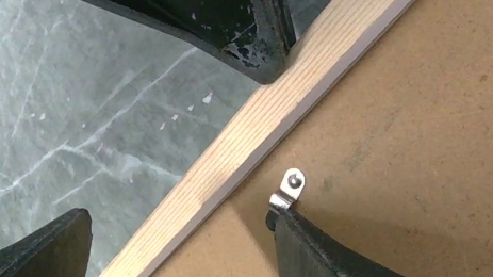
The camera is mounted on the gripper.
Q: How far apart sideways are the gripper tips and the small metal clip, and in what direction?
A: 3.4 centimeters to the right
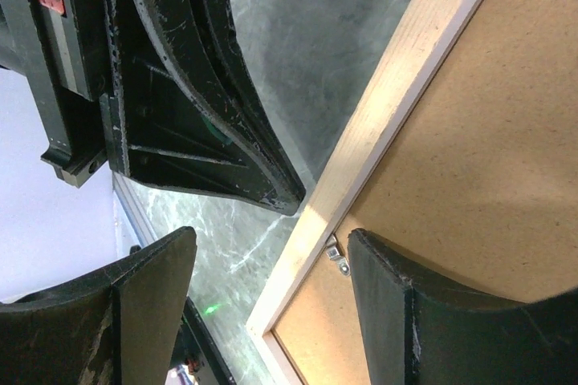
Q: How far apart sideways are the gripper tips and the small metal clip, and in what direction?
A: 3.0 centimeters to the right
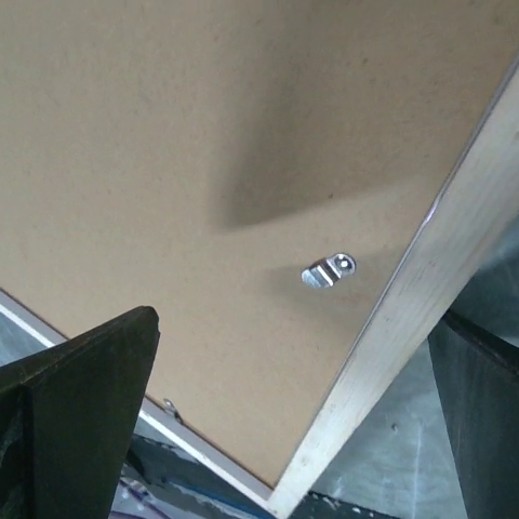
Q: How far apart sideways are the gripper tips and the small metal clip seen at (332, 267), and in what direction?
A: 1.3 centimeters to the right
